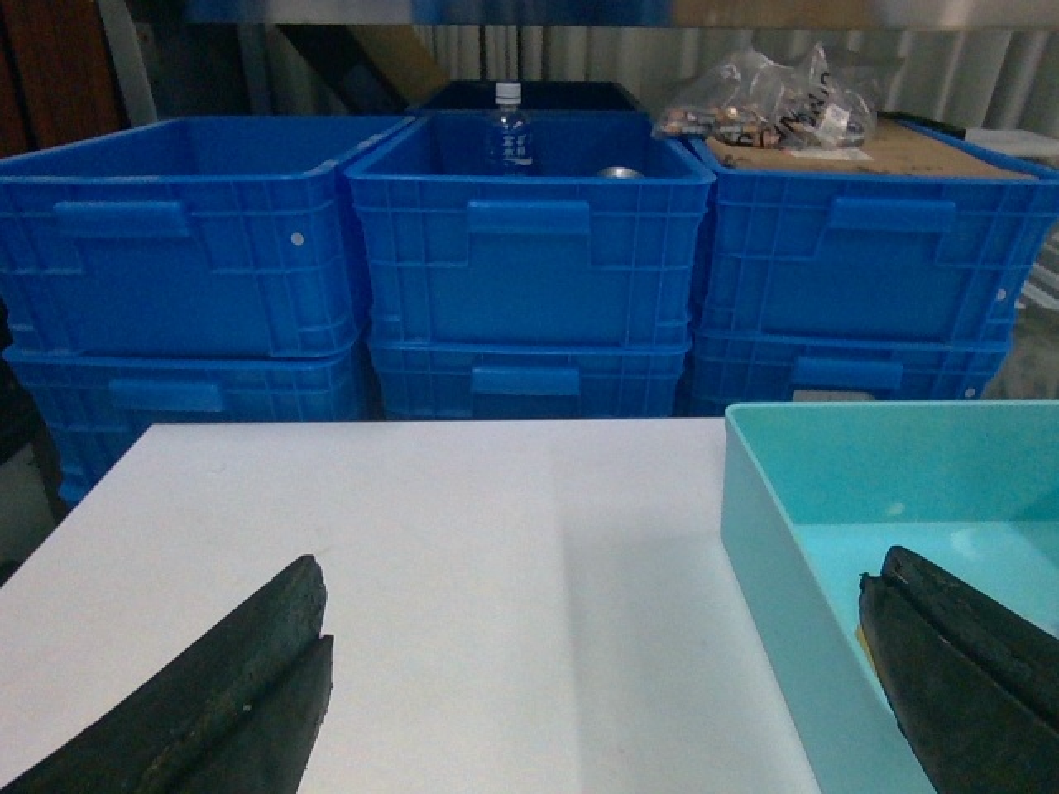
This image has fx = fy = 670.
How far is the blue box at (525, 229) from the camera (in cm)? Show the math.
Actual size ≈ 28.6 cm
Opposite edges: (364, 229), (697, 229)
Size in the image = 697 - 364 = 333 px
Distance = focal length × actual size / size in the image = 670 × 28.6 / 333 = 57.5 cm
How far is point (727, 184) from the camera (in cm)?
59.0
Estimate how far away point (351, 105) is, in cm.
130.2
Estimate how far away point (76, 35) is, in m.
0.82
